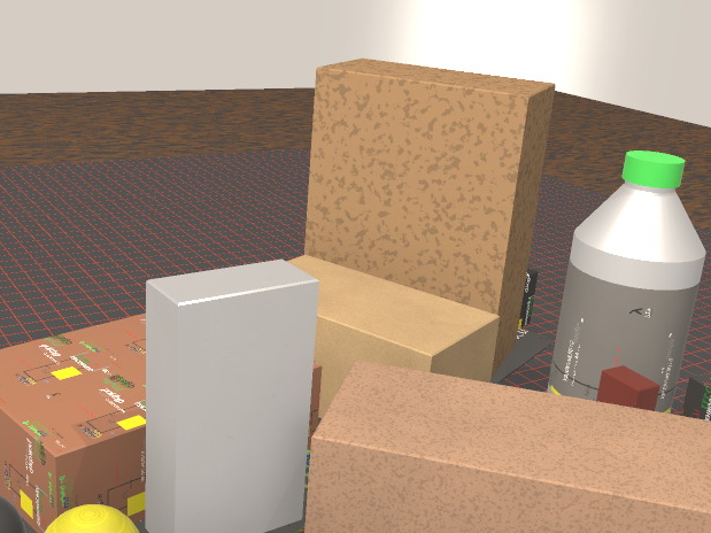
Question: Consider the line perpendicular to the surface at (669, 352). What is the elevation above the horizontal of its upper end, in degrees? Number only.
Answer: 0

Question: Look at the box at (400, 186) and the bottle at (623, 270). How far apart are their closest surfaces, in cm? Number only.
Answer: 3.6

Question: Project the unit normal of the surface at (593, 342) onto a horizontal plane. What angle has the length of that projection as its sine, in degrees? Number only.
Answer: 90

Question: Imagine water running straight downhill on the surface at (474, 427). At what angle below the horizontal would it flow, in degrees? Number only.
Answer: 0

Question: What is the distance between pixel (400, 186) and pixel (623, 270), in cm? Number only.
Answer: 14.2

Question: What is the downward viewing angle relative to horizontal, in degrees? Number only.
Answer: 19

